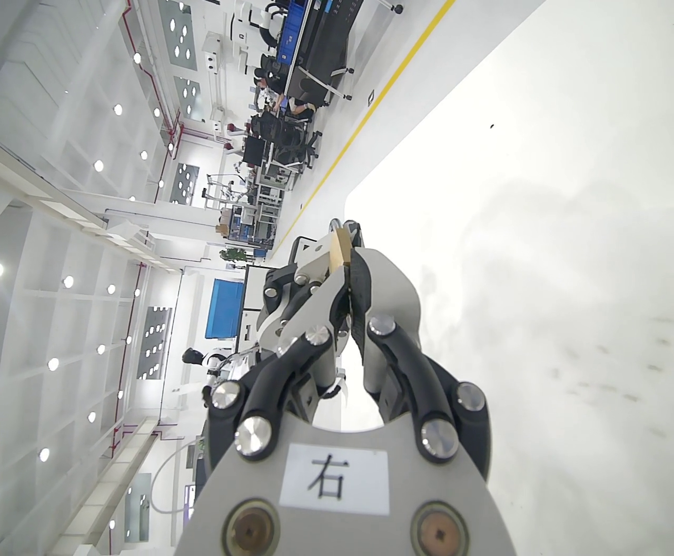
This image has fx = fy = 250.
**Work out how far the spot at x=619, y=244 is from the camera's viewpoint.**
roughly 163 millimetres

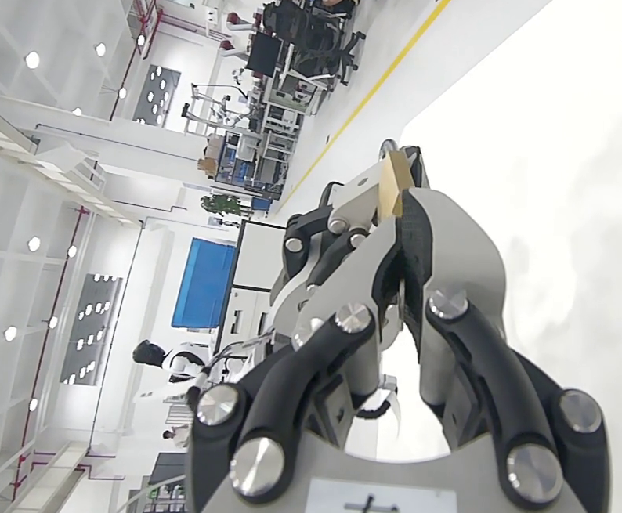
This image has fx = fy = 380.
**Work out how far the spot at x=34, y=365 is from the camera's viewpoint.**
roughly 6033 millimetres

